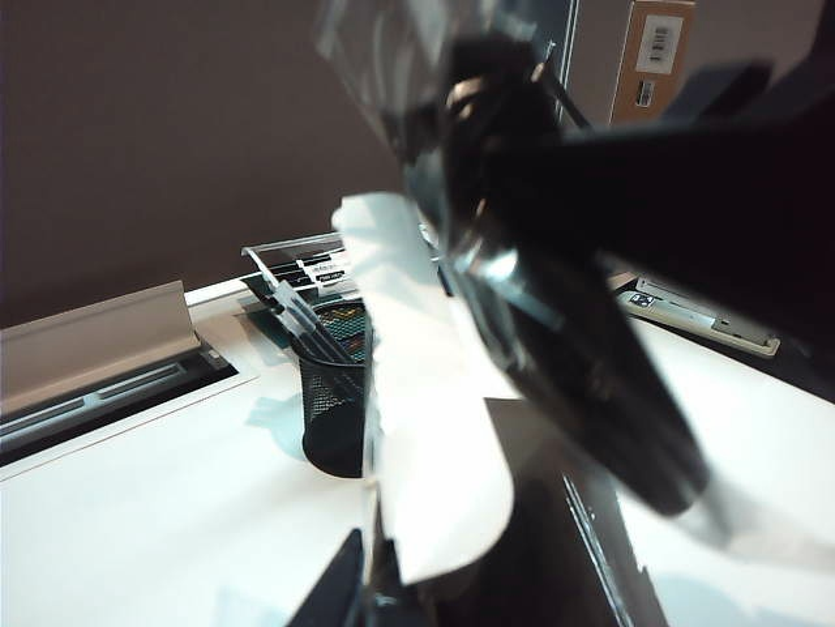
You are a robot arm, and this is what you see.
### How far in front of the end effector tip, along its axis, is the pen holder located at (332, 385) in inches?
about 11.3 in

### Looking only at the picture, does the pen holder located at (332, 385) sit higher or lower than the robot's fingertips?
higher

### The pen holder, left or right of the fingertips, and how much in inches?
2.5 in to the left

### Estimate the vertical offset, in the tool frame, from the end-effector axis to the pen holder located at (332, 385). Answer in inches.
6.9 in down

